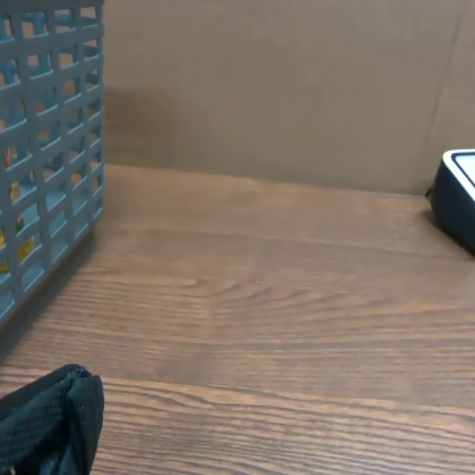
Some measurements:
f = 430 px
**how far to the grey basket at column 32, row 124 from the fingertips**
26.0 cm.

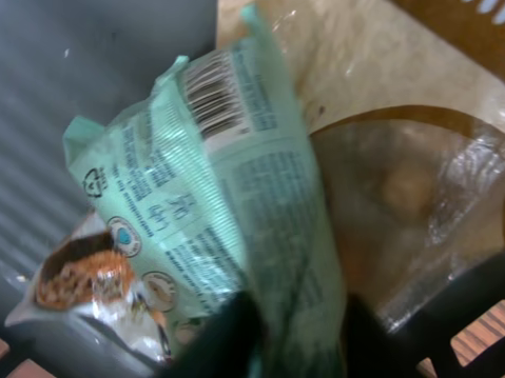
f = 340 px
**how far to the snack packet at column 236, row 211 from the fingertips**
3.5 cm.

